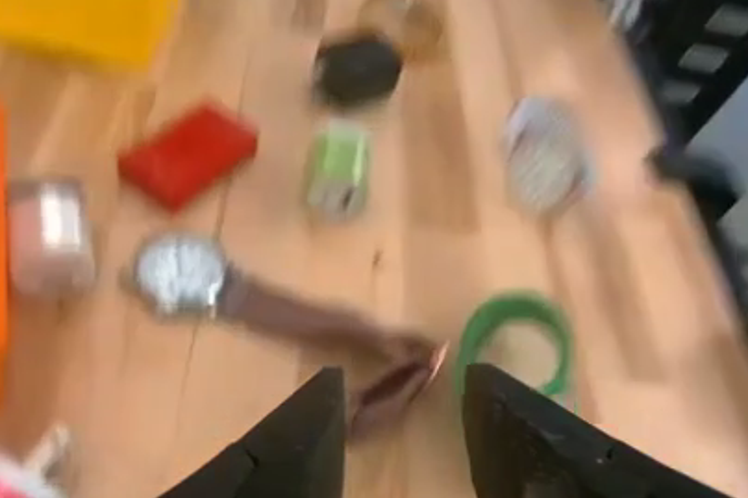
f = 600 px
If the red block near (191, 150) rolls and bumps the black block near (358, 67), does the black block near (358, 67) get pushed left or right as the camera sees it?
right

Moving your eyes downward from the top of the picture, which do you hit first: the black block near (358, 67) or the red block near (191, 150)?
the black block

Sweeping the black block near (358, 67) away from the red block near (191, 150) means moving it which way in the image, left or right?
right

